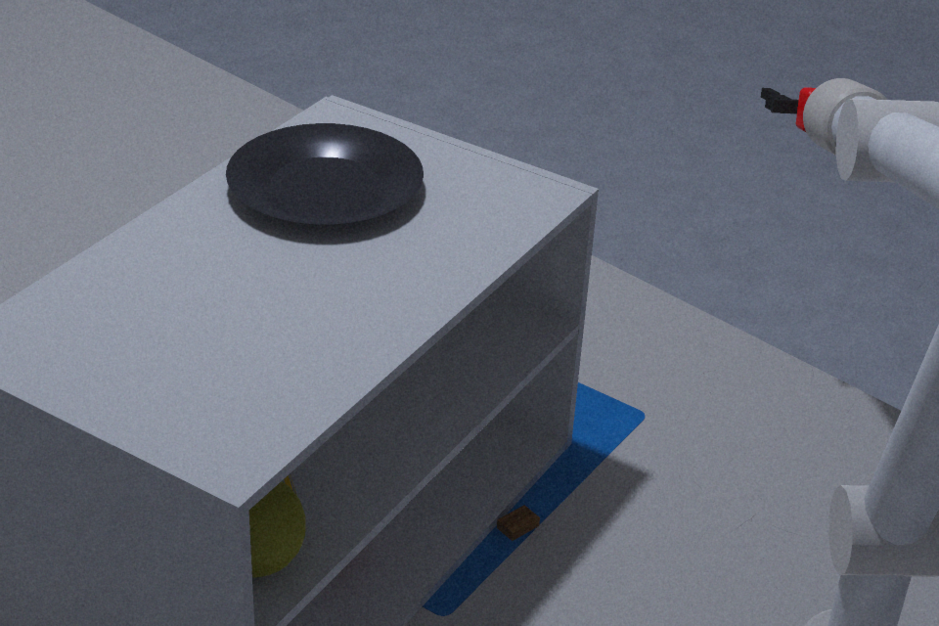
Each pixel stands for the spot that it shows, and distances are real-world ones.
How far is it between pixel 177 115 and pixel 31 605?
2.994ft

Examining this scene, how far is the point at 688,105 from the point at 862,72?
44.9cm

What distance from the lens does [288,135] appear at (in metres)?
1.38

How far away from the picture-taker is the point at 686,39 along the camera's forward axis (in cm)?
363.6

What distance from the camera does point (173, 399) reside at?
110.4 centimetres

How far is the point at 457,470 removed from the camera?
4.826 ft

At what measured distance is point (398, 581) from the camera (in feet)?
4.44

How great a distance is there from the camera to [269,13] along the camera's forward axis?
365.1 centimetres

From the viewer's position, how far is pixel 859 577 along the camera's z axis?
1215 mm

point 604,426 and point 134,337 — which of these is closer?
point 134,337

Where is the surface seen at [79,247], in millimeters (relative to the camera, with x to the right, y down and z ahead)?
(-431, -72, 1760)

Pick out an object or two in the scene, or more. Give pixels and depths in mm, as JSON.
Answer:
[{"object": "plate", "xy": [324, 173], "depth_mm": 1352}]

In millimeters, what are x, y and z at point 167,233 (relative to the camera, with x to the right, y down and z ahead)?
(-241, -64, 1274)

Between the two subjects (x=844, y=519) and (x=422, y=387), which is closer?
(x=844, y=519)

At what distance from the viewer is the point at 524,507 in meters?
1.43

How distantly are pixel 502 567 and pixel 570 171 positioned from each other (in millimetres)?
1824

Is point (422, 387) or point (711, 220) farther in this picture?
point (711, 220)

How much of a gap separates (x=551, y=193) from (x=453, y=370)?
0.17 metres
